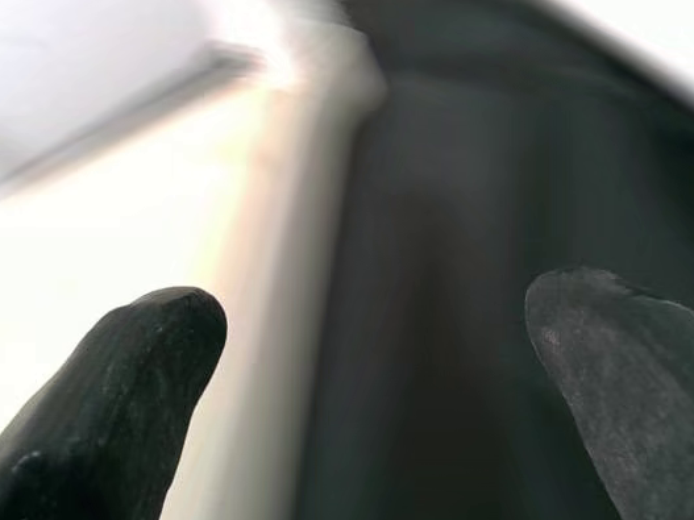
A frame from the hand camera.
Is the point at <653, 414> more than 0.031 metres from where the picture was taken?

Yes

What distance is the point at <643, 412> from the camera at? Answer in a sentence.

Along the camera's viewing axis, the point at <643, 412> is 0.070 metres out.

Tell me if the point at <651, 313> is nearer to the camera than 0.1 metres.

Yes

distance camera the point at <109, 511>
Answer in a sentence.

Measured from the camera, the point at <109, 511> is 0.060 metres away.

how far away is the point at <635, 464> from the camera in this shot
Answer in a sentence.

Seen from the camera, the point at <635, 464> lies at a depth of 0.073 metres.

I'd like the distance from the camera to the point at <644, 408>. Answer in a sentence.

Looking through the camera, the point at <644, 408> is about 0.070 metres away.

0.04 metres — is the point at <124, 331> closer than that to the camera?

No

